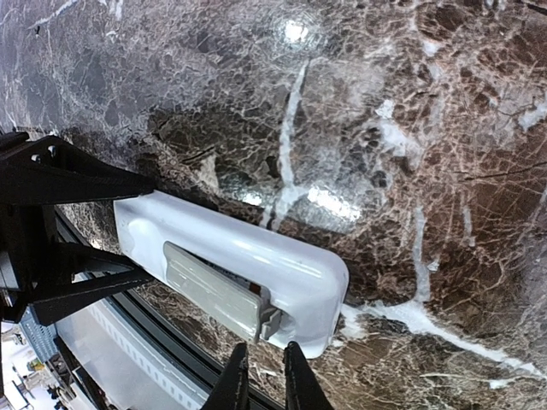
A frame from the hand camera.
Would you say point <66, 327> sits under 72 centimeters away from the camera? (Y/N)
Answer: Y
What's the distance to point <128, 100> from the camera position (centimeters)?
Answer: Estimated at 14.4 centimeters.
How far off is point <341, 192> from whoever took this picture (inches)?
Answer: Roughly 3.9 inches from the viewpoint.
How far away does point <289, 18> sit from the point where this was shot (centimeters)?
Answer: The depth is 8.7 centimeters.
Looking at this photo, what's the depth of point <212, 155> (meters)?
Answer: The camera is 0.124 meters from point <212, 155>.
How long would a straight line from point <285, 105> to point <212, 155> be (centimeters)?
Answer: Around 4.1 centimeters.
